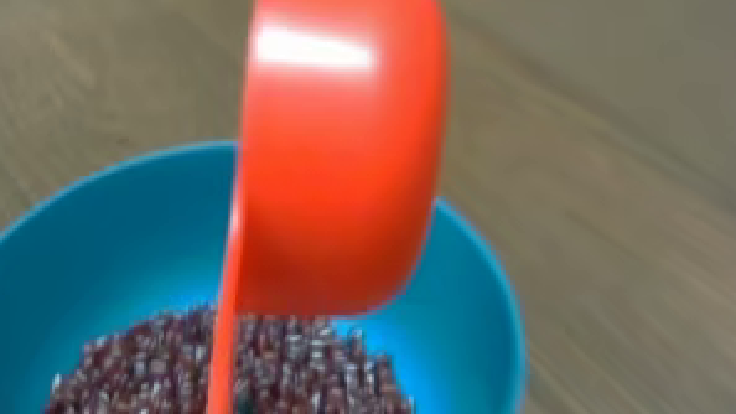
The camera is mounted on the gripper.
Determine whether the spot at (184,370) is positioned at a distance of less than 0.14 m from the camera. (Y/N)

N.

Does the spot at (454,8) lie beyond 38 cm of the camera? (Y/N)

Y.

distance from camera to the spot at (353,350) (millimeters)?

294 mm.

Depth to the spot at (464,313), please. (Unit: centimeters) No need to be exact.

26 cm.

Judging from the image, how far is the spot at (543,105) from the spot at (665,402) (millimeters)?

218 mm.

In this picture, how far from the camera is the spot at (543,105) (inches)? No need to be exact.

20 in.

